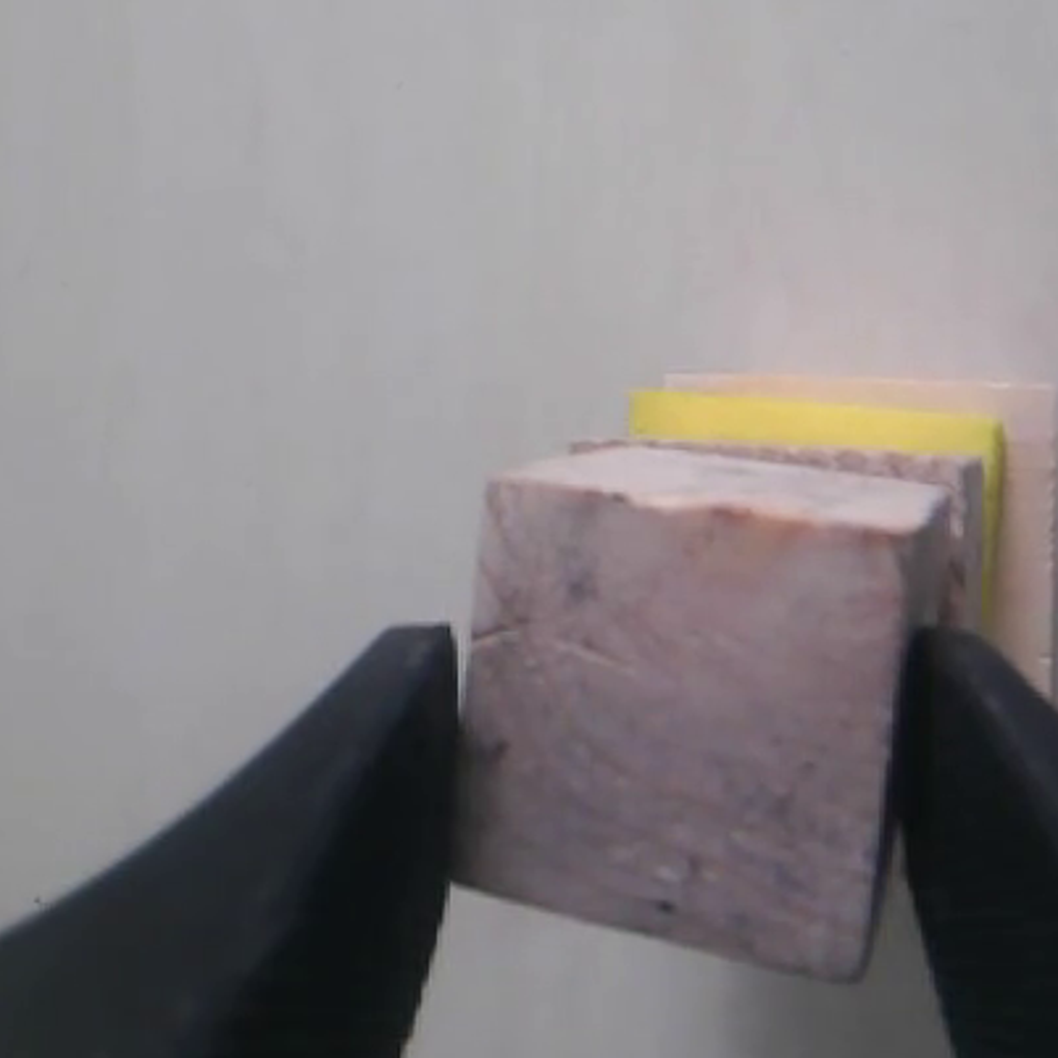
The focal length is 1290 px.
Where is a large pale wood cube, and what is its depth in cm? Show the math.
Pixel: (696, 617)
Edges: (473, 648), (893, 735)
Span in the image = √((893 − 473)² + (735 − 648)²) = 429 px
Actual span ≈ 3.7 cm
Distance = focal length × actual span ÷ span in the image = 1290 × 3.7 ÷ 429 = 11.1 cm
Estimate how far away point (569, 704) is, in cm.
11.2
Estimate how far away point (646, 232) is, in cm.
35.6
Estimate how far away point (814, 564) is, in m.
0.107
